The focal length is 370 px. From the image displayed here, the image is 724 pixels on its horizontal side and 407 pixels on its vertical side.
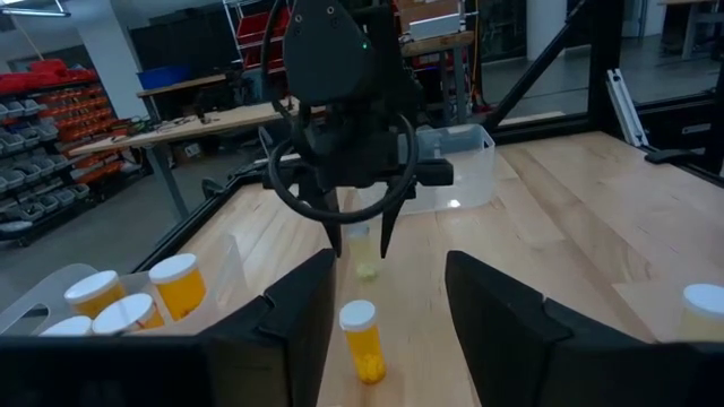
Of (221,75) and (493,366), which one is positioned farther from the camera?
(221,75)

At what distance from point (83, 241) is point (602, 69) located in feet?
12.178

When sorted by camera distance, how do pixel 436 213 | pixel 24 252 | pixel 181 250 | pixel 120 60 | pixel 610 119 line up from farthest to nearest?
pixel 120 60, pixel 24 252, pixel 610 119, pixel 181 250, pixel 436 213

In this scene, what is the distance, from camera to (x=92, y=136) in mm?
4156

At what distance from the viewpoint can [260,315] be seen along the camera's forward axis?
6.6cm

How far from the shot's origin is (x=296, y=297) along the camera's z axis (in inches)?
2.89

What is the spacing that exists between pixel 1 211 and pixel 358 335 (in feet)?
15.134

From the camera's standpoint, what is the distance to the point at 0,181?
132.20 inches

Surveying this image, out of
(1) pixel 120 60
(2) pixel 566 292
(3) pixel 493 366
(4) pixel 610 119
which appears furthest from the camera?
(1) pixel 120 60

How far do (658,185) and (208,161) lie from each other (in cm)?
431.2

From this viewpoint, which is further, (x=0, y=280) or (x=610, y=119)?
(x=0, y=280)

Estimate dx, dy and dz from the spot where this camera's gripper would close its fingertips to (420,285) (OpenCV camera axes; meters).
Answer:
(0.047, 0.062, 0.267)

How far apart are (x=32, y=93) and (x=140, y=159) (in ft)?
3.990

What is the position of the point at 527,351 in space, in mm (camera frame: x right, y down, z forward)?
(29, 26, 66)

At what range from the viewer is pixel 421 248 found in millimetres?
439

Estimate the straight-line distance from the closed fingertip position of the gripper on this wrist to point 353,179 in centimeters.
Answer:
18.6

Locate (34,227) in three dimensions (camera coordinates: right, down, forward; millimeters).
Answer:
(-3154, 201, 3458)

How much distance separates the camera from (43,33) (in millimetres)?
4216

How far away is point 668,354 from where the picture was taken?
40 mm

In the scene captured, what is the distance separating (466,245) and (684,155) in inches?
14.48

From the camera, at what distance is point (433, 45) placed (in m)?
1.833

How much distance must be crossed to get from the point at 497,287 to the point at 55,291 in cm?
44.2

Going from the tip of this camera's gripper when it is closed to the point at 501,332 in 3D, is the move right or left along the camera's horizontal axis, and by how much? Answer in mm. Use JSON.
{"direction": "right", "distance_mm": 18}

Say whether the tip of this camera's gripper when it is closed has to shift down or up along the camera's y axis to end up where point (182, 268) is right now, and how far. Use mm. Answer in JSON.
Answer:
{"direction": "down", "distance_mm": 34}

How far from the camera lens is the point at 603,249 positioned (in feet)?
1.222

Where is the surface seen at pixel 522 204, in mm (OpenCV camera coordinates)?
(211, -4, 491)

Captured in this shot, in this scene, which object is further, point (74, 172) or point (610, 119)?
point (74, 172)
